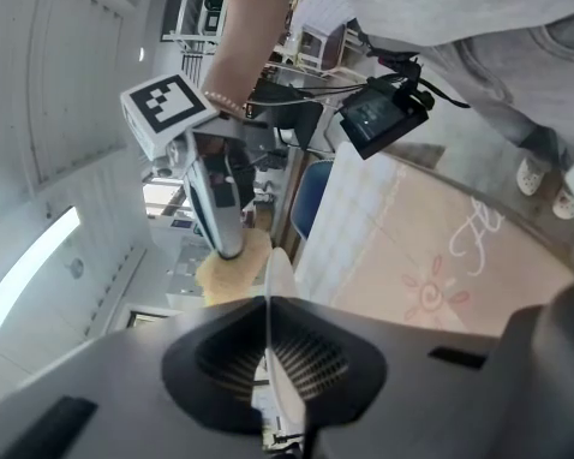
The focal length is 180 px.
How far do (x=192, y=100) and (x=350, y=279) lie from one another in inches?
20.52

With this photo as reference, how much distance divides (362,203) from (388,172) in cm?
11.6

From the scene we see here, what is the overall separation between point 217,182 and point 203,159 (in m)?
0.025

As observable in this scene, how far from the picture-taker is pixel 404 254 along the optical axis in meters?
0.341

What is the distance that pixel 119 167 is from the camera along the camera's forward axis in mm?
1894

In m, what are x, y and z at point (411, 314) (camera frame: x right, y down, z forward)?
(0.228, 0.159, 0.292)

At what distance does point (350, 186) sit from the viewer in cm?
53.2

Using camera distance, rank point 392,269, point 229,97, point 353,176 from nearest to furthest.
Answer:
point 229,97 → point 392,269 → point 353,176

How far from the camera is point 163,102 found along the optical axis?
4.46 inches

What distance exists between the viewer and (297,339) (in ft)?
0.245

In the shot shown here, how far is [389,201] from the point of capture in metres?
0.393

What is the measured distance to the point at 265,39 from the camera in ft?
0.510

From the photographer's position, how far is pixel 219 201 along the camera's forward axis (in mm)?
156

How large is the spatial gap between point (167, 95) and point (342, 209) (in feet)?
1.752

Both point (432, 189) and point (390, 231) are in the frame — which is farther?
point (390, 231)

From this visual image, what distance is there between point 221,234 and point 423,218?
0.352m

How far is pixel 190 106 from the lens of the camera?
125 millimetres

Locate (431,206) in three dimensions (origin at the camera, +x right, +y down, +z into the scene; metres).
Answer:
(0.269, -0.037, 0.291)

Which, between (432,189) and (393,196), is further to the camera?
(393,196)

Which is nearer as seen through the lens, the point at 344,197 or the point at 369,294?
the point at 369,294

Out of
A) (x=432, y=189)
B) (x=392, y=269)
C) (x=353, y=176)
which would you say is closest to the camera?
(x=432, y=189)

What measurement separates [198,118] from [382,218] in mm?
424

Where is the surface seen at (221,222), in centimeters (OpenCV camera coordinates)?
(-6.0, -0.5, 15.9)
